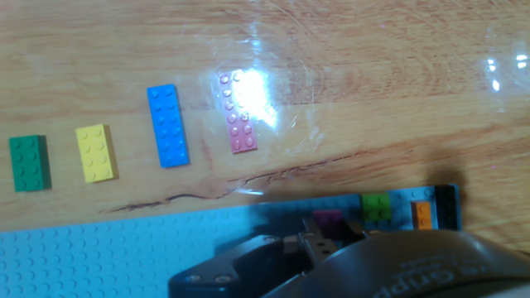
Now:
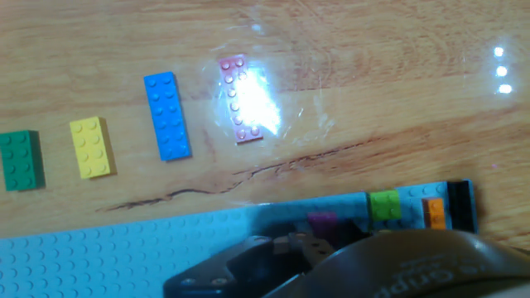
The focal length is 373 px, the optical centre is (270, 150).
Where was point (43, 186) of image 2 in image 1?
[49, 187]
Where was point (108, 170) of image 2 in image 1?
[111, 175]
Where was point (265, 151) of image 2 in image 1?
[258, 161]
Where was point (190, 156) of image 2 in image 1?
[189, 164]
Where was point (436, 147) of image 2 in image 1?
[419, 162]
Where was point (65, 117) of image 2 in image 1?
[71, 122]
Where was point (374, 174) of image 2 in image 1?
[360, 185]
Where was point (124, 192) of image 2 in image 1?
[126, 195]
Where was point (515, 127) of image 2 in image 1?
[494, 145]
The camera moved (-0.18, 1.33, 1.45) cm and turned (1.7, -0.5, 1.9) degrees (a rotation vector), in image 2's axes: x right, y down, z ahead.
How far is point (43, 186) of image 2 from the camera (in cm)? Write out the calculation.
In image 1: (49, 187)
Lens distortion: small
Without the rotation = (49, 187) rotated by (-1.7, 0.5, -1.9) degrees = (54, 205)
Parallax in y = 205 − 186 = 19 px
Pixels from centre = 205 − 150 = 55 px
Depth = (focal length × move down − pixels from centre × move ahead) ÷ parallax = (373 × 1.33 − 55 × 1.45) ÷ 19 = (496.09 − 79.75) ÷ 19 = 416.34 ÷ 19 = 21.9 cm
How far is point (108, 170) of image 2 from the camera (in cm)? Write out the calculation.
In image 1: (111, 175)
Lens distortion: small
Without the rotation = (111, 175) rotated by (-1.7, 0.5, -1.9) degrees = (116, 191)
Parallax in y = 191 − 170 = 21 px
Pixels from centre = 191 − 150 = 41 px
Depth = (focal length × move down − pixels from centre × move ahead) ÷ parallax = (373 × 1.33 − 41 × 1.45) ÷ 21 = (496.09 − 59.45) ÷ 21 = 436.64 ÷ 21 = 20.8 cm
